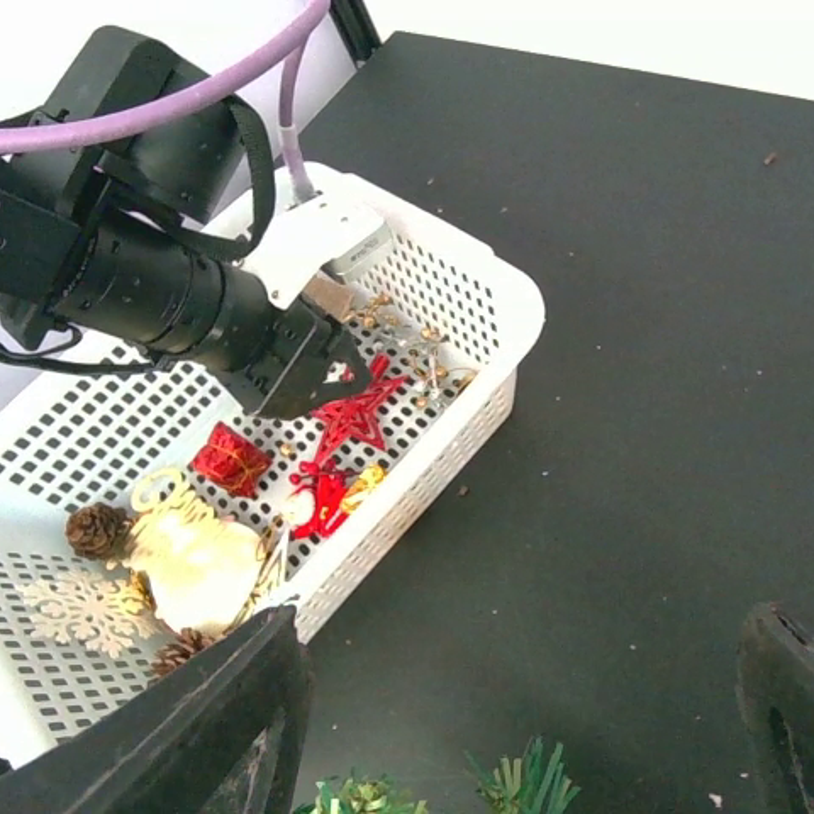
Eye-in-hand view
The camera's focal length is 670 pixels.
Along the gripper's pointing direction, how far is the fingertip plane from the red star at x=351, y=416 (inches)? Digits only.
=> 13.4
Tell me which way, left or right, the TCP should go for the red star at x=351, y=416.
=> left
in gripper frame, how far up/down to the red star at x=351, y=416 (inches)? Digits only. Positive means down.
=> 5.3
